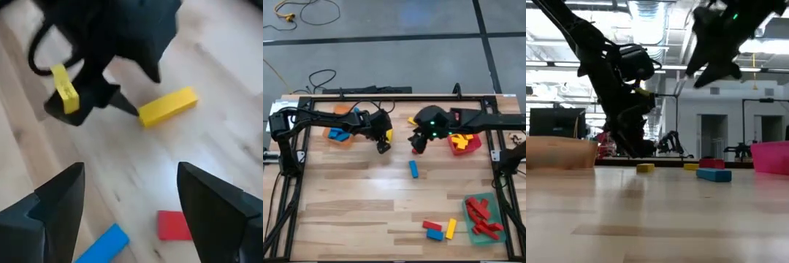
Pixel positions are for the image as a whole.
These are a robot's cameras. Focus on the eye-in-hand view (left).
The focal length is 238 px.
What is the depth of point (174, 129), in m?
0.31
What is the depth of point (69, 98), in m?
0.21
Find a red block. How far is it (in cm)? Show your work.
Position in the image: (174, 224)
Edge pixels: (174, 210), (174, 240)
Size in the image = 240 - 210 = 30 px
True size ~ 3.1 cm
Depth = focal length * true size / size in the image = 238 * 3.1 / 30 = 24.6 cm
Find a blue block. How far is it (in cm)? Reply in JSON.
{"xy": [101, 244], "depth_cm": 26.6}
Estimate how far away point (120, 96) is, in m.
0.26
